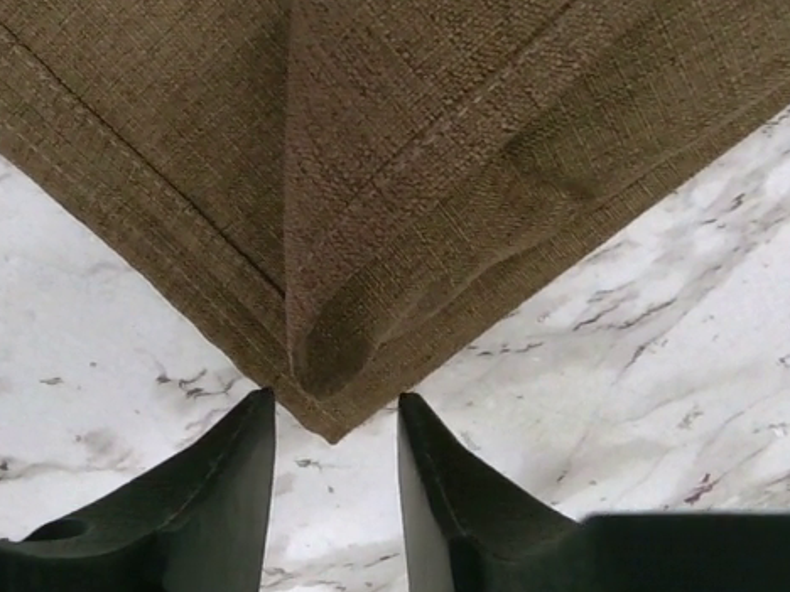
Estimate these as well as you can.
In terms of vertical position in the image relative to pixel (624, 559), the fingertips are further up.
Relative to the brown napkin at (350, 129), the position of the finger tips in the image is lower.
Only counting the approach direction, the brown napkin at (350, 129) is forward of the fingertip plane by 2 centimetres.
